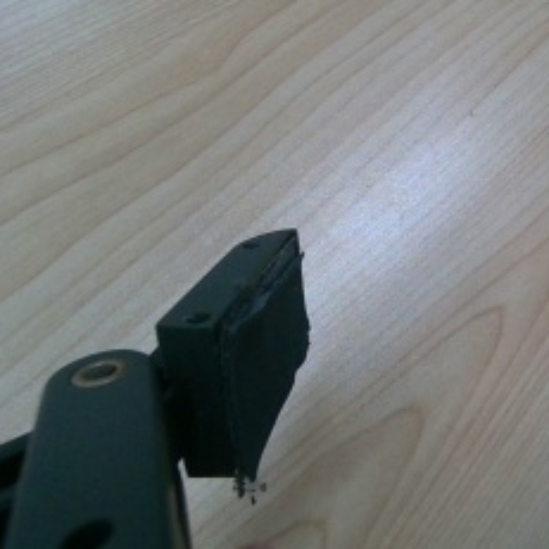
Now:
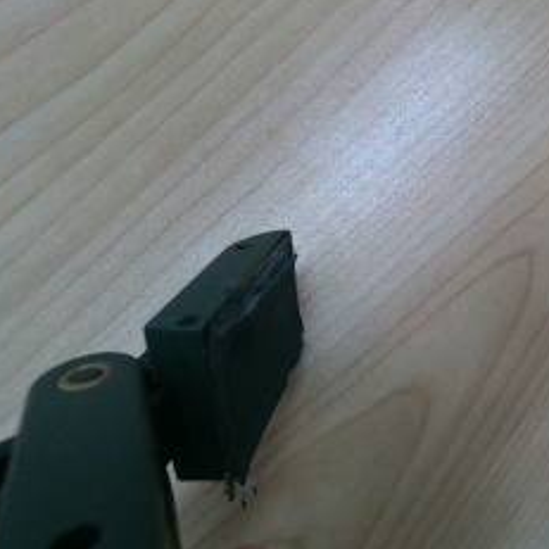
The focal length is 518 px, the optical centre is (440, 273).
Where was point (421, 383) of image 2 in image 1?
[417, 405]
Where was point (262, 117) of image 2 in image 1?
[302, 205]
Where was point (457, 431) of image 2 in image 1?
[443, 442]
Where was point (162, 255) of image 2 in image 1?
hidden
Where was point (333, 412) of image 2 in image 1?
[350, 425]
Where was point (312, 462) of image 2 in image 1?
[333, 463]
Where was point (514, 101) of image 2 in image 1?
[489, 195]
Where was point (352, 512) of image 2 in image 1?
[363, 502]
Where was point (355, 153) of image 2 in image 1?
[370, 232]
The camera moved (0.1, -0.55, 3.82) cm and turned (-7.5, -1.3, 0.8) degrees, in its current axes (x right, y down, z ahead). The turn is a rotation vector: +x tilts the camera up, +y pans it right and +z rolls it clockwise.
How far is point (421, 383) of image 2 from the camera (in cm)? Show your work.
Match in image 1: (417, 405)
Lens distortion: small
With the camera's turn undone = (417, 405) rotated by (7.5, 1.3, -0.8) degrees = (431, 335)
Disparity in y = 335 − 383 = -48 px
Pixels from centre = 335 − 273 = 62 px
Depth = (focal length × move down − pixels from centre × move ahead) ÷ disparity = (518 × (-0.55) − 62 × 3.82) ÷ (-48) = (-284.9 − 236.84) ÷ (-48) = -521.74 ÷ (-48) = 10.9 cm
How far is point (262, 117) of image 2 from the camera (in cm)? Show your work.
Match in image 1: (302, 205)
Lens distortion: small
With the camera's turn undone = (302, 205) rotated by (7.5, 1.3, -0.8) degrees = (310, 137)
Disparity in x = 310 − 262 = 48 px
Pixels from centre = 310 − 440 = -130 px
Depth = (focal length × move right − pixels from centre × move ahead) ÷ disparity = (518 × 0.1 − (-130) × 3.82) ÷ 48 = (51.8 − (-496.6)) ÷ 48 = 548.4 ÷ 48 = 11.4 cm
